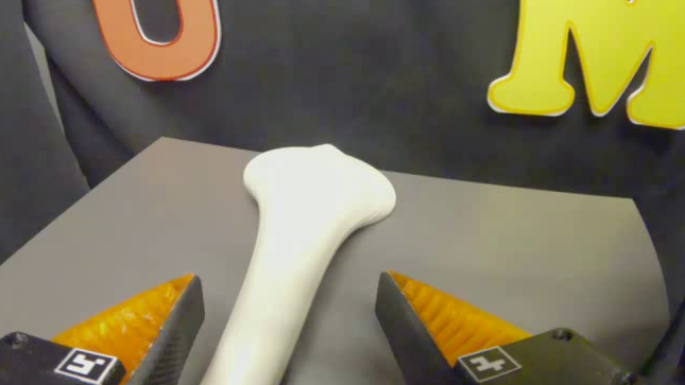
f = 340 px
Operator: Along the viewing direction, how far away is pixel <390, 68>? Give it in millimetres.
Robot: 403
Operator: I want to know how far pixel <460, 90> is from the camera. Give it in millimetres.
Robot: 400
Operator: What depth does the camera see pixel <237, 119> at? Give it in millimetres.
Robot: 499
Operator: Please tell me the depth of pixel <148, 45> as seen from the camera. Give it in millimetres.
Robot: 422
Operator: Please tell me the depth of pixel <552, 296> as seen from the camera. Give it in millimetres.
Robot: 154
